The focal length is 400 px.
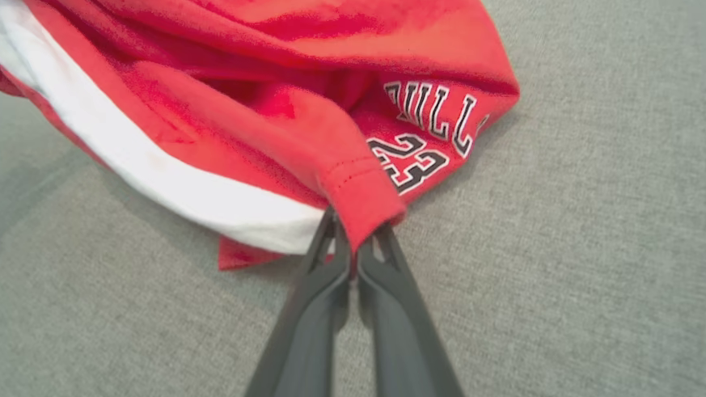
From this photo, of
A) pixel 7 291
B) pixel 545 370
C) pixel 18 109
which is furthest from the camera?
pixel 18 109

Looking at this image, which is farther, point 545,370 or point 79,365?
point 79,365

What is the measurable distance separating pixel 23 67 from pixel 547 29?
0.271m

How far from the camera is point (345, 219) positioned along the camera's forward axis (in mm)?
94

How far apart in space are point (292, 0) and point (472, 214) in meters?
0.130

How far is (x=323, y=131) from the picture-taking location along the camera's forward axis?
137 mm

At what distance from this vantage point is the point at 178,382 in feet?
0.514

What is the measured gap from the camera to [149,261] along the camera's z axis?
0.193 m

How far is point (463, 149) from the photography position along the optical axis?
0.560ft

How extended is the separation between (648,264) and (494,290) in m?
0.053

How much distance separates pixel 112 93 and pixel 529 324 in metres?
0.173

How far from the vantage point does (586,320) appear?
0.446 feet

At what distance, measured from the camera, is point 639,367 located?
12.6 cm

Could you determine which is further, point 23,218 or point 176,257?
point 23,218

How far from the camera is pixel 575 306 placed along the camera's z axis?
13.9 centimetres

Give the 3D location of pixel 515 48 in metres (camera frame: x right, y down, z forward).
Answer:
(0.093, -0.086, 0.228)

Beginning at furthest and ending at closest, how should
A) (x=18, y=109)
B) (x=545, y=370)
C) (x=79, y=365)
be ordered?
(x=18, y=109), (x=79, y=365), (x=545, y=370)

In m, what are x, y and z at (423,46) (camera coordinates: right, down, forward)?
(0.032, -0.068, 0.177)

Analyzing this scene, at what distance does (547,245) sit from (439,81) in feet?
0.262

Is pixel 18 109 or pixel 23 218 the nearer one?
pixel 23 218

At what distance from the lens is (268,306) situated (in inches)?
6.44

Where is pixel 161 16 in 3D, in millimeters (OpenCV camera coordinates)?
(-78, -75, 157)

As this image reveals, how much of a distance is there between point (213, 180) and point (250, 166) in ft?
0.046
